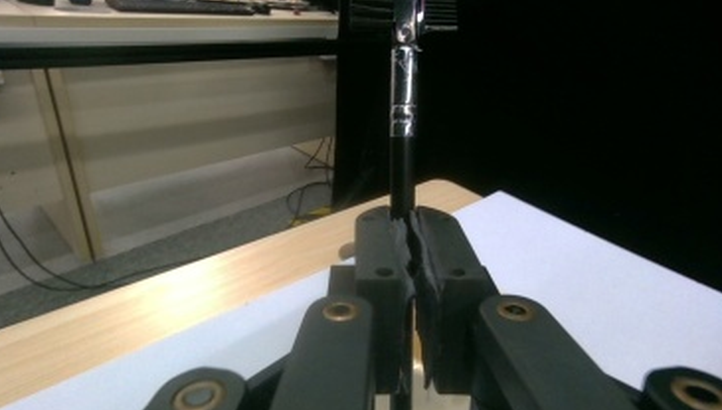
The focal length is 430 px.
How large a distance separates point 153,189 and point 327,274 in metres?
1.580

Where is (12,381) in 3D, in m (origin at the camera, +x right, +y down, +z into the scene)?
(-0.240, 0.122, 0.292)

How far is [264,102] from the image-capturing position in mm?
1602

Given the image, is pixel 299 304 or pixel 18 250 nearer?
pixel 299 304

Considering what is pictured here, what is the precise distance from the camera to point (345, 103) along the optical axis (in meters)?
1.415

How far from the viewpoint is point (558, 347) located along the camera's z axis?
6.2 cm

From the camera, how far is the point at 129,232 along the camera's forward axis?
152.7 cm

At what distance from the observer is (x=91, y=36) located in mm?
1060

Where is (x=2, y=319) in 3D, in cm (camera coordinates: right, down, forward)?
(-96.0, 30.8, 113.9)

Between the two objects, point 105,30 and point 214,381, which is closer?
point 214,381

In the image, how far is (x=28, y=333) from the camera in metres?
0.328

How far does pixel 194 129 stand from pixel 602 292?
1348 millimetres

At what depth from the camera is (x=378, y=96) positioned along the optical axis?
1397mm

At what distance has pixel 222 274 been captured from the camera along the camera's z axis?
41.4 cm

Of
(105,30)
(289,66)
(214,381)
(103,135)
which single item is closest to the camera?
(214,381)

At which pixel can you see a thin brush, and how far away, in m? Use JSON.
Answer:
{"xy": [402, 98], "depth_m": 0.104}

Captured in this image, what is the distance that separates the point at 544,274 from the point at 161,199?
1616mm

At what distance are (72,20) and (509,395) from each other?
1.320 meters
